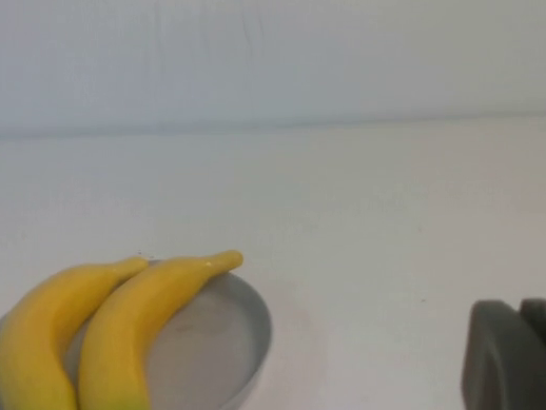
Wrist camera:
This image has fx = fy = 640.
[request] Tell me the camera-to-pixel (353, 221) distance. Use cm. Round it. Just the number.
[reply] 62
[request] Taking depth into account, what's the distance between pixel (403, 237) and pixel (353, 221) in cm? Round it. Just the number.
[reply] 5
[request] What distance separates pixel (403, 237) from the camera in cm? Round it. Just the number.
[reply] 59
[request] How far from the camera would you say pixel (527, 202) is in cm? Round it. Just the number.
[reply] 64
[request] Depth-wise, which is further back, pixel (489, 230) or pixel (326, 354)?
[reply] pixel (489, 230)
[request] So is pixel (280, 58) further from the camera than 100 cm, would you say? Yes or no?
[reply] No.
